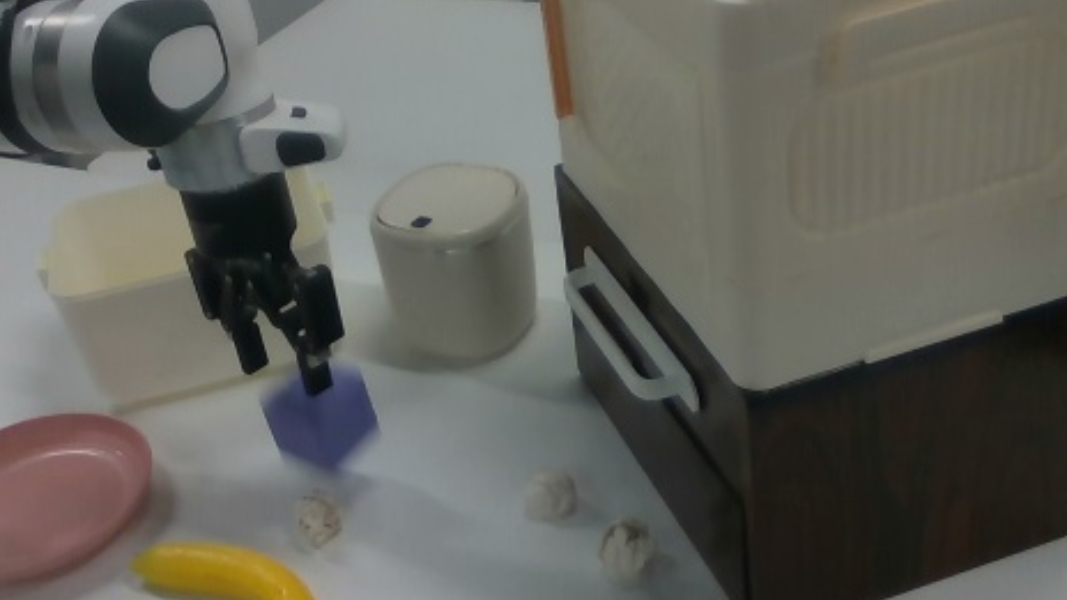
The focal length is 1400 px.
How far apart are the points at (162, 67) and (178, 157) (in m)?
0.11
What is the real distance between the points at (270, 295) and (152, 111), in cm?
20.1
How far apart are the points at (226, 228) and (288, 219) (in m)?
0.05
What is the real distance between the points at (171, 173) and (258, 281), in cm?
10.1
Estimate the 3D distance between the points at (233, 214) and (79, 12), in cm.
18.2
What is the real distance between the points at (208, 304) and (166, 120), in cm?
24.5
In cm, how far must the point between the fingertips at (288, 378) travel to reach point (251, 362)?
3.8
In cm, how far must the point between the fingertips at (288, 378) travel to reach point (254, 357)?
3.8
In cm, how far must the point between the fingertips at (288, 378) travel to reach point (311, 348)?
7.9
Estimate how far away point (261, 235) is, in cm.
97.6
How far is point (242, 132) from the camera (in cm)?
93.6
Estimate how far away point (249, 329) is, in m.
1.07
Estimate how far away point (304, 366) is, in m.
1.02
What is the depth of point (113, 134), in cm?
84.2
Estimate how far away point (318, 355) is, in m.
1.02
